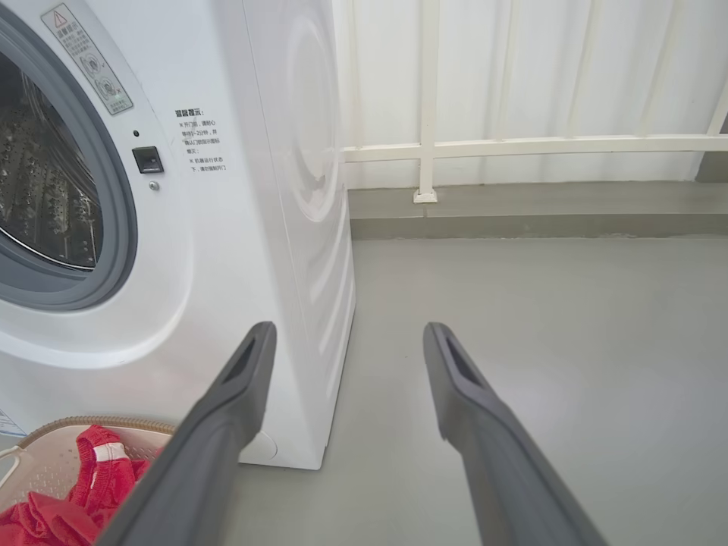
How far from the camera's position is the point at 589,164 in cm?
135.3

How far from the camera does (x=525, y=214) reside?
3.845 ft

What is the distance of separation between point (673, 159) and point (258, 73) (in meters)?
1.507

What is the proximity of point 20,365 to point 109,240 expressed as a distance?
293 mm

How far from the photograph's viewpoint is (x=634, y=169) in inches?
52.86

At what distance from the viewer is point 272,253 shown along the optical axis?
354 mm

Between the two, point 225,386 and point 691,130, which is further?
point 691,130

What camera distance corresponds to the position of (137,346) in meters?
0.441

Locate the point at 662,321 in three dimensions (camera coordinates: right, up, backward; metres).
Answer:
(0.654, -0.108, -0.841)

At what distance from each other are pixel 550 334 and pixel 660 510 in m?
0.377

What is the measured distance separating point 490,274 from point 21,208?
3.433 ft

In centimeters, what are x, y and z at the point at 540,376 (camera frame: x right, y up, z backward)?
(33.6, -20.0, -72.2)

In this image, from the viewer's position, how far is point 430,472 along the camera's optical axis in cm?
56.0

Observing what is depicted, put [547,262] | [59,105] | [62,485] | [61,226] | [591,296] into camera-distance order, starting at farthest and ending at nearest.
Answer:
[547,262] > [591,296] > [61,226] > [62,485] > [59,105]

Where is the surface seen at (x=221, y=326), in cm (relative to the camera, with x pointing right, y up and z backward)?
(-15.7, -5.8, -39.4)

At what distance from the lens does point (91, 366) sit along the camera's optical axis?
1.487 feet

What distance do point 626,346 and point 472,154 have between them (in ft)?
2.412

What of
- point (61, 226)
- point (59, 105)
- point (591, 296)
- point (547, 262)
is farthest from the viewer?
point (547, 262)

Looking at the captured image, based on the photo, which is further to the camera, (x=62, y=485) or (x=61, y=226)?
(x=61, y=226)

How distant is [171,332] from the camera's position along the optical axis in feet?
1.328

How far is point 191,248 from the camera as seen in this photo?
348 millimetres

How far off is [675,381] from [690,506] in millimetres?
258

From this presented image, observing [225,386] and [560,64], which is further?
[560,64]
